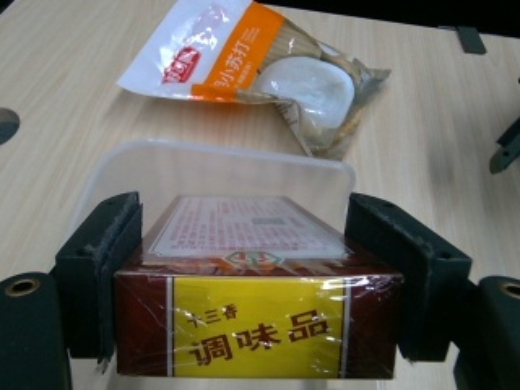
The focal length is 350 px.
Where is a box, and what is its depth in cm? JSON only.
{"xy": [254, 298], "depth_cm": 6.8}
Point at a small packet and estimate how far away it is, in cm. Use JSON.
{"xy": [226, 52], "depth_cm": 31.3}
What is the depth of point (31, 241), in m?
0.247
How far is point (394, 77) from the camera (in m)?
0.347
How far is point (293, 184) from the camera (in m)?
0.184
